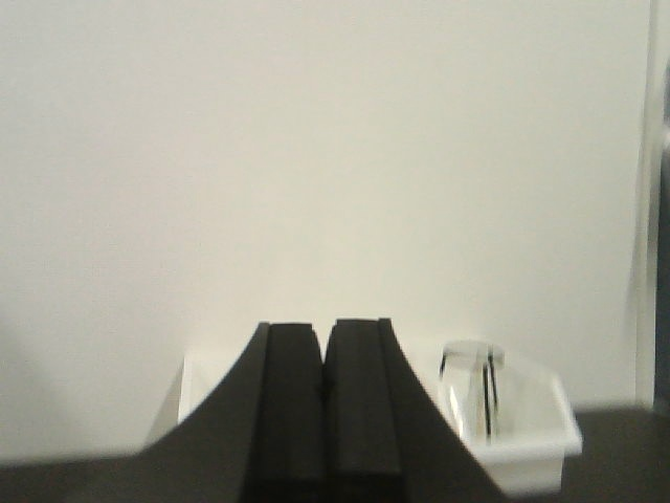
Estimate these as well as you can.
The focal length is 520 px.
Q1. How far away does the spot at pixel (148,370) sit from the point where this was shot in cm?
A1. ~72.5 centimetres.

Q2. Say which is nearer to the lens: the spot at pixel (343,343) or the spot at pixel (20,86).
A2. The spot at pixel (343,343).

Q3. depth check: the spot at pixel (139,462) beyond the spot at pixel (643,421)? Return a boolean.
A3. False

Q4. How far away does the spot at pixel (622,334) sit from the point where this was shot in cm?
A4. ~91.5 centimetres.

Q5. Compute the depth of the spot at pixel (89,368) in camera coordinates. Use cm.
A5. ~70.7 centimetres.

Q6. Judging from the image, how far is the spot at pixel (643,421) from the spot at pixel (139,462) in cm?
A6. ~91.5 centimetres.

